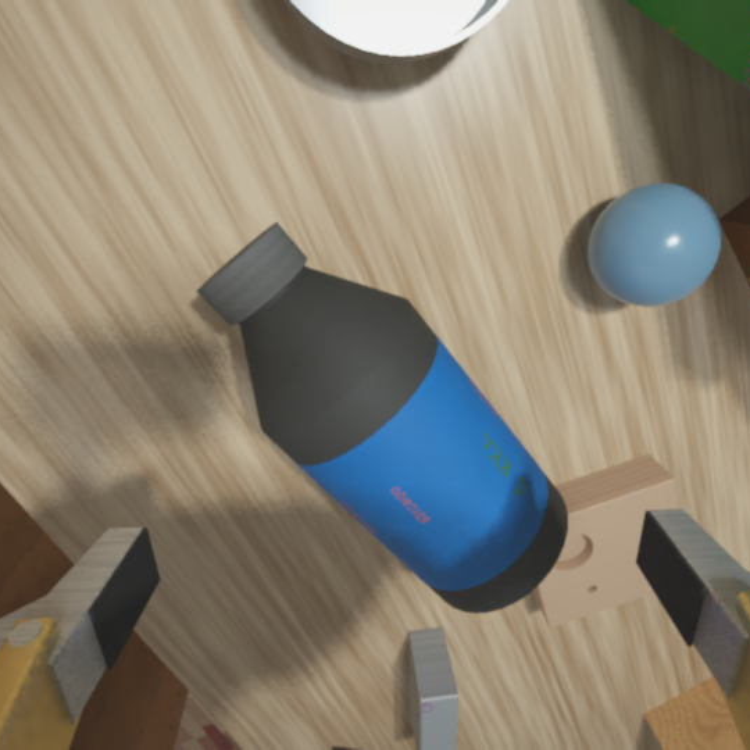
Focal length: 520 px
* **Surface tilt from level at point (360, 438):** 2°
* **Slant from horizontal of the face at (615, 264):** 62°
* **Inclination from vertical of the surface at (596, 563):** 89°
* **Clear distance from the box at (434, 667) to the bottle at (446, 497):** 6.3 cm
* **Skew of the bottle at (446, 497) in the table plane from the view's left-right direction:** 52°
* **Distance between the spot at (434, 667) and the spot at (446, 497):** 13.1 cm
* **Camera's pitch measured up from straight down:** 24°
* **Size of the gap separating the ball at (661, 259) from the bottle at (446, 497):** 5.4 cm
